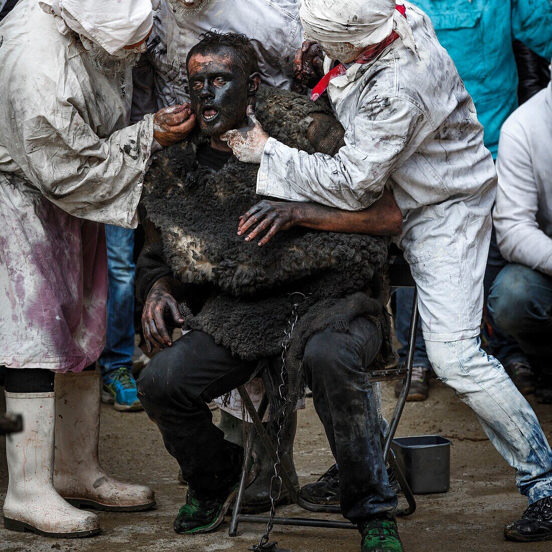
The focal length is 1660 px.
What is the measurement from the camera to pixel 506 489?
7.21 metres

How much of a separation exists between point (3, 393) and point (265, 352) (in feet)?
15.0

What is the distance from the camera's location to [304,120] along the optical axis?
5.87 metres

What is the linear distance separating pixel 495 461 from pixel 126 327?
8.48ft

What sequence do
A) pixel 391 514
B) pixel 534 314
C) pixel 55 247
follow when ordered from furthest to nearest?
pixel 534 314
pixel 55 247
pixel 391 514

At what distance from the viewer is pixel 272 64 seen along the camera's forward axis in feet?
21.9

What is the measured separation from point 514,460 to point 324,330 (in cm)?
104

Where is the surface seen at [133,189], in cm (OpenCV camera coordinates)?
(-54, -33, 623)

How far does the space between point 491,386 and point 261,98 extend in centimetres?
135

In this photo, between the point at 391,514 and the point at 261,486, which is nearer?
the point at 391,514

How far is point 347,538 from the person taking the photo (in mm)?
6047

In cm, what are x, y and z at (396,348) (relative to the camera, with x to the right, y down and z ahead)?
(83, 50, 1138)

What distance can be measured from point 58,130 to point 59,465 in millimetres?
1707

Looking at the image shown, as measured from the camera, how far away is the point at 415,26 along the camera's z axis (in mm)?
5762

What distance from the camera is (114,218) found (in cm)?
619

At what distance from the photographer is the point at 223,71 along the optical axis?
607 cm

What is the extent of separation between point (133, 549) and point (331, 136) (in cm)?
163

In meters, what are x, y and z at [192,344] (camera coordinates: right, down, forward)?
(-0.29, 0.24, 5.82)

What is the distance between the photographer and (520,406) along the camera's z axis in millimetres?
5906

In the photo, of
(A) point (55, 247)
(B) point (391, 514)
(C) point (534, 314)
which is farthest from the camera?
(C) point (534, 314)

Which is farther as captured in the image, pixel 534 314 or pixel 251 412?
pixel 534 314

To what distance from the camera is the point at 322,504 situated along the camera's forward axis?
6.69 metres

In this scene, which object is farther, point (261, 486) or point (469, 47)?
point (469, 47)
